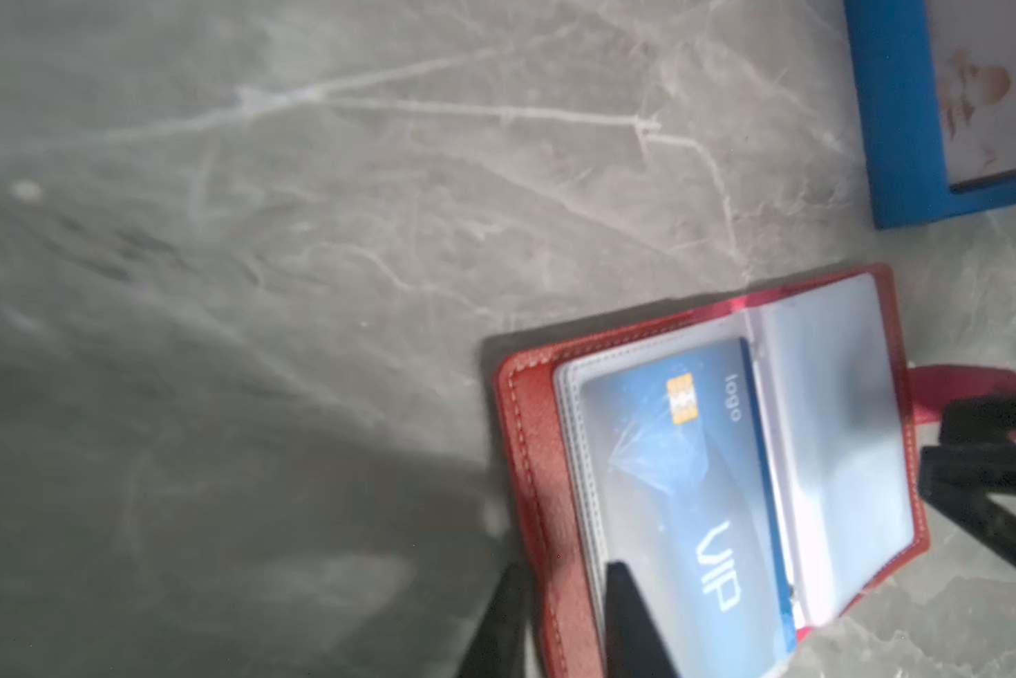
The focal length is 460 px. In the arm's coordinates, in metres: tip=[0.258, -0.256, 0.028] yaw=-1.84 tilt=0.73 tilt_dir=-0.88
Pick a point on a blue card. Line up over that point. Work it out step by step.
Blue card: at (672, 426)
Spot straight below the gripper: (543, 572)
Offset right in the image ~ 0.034 m
Offset up in the image ~ 0.029 m
Image right, in the arm's axes = (cos(yaw), sin(yaw)) = (cos(-1.84), sin(-1.84)) = (-0.266, -0.964)
Image up, in the arm's axes = (-sin(yaw), cos(yaw)) = (0.964, -0.266)
Move = offset right * image right + offset up * image up = 0.034 * (-0.266, -0.964) + 0.029 * (0.964, -0.266) = (0.019, -0.040) m
Goal = tip + move = (0.258, -0.256) + (0.019, -0.040) = (0.277, -0.296) m
Distance to move = sqrt(0.019**2 + (-0.040)**2) = 0.044 m
Lined up before the move (within 0.02 m)? 0.044 >= 0.02, so no
